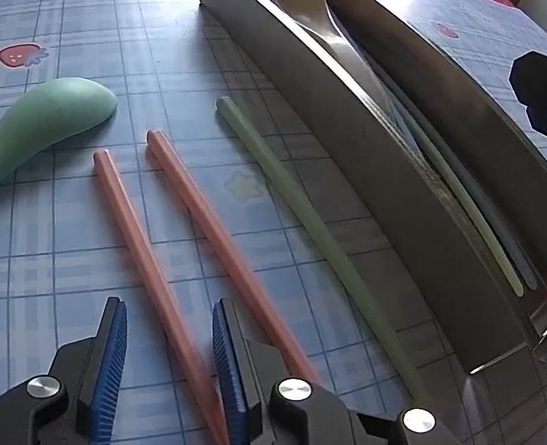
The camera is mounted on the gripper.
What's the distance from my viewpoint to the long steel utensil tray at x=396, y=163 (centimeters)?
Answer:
15.3 cm
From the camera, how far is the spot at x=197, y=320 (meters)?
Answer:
0.134 m
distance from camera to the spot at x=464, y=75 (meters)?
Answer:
0.203 m
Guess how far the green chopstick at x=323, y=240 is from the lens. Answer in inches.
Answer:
6.3 in
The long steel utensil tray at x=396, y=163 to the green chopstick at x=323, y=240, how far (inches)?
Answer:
1.6 in
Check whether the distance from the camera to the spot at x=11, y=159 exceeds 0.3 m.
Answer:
no
